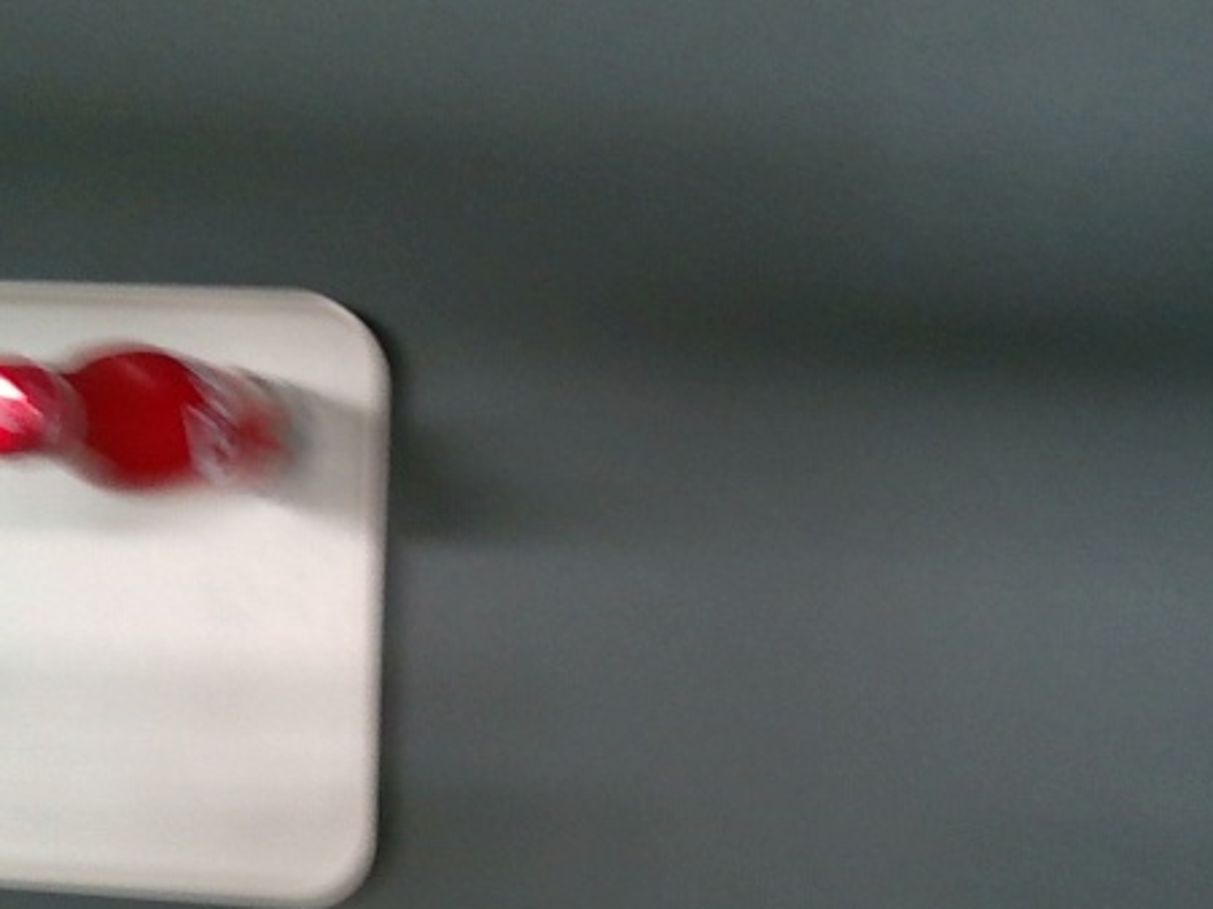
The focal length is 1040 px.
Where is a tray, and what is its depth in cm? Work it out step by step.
Position in the image: (38, 665)
Edges: (49, 890), (70, 285)
Size in pixels = √((70 - 49)² + (890 - 285)²) = 605 px
Physical size ≈ 27.6 cm
Depth = focal length · physical size / size in pixels = 1040 · 27.6 / 605 = 47.4 cm
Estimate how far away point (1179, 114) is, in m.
0.44
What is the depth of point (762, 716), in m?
0.46
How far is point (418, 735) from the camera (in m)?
0.47
